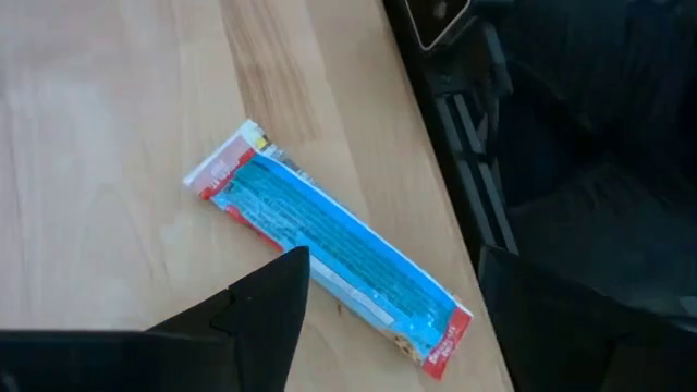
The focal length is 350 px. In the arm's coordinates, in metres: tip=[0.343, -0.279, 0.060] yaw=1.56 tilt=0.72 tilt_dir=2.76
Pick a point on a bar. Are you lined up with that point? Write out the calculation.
Bar: pixel (326, 259)
Going straight down, the gripper lands at: (342, 276)
Error right in the picture: about -0.008 m
Error up in the picture: about 0.007 m
Picture right, in the arm's axes = (cos(yaw), sin(yaw)) = (cos(1.56), sin(1.56)) = (0.011, 1.000)
Picture up, in the arm's axes = (-sin(yaw), cos(yaw)) = (-1.000, 0.011)
Move = error right * picture right + error up * picture up = -0.008 * (0.011, 1.000) + 0.007 * (-1.000, 0.011) = (-0.007, -0.008) m
Target = tip + move = (0.343, -0.279) + (-0.007, -0.008) = (0.336, -0.287) m
Length of the move = sqrt((-0.007)^2 + (-0.008)^2) = 0.011 m
Lined up (within 0.02 m)? 0.011 < 0.02, so yes
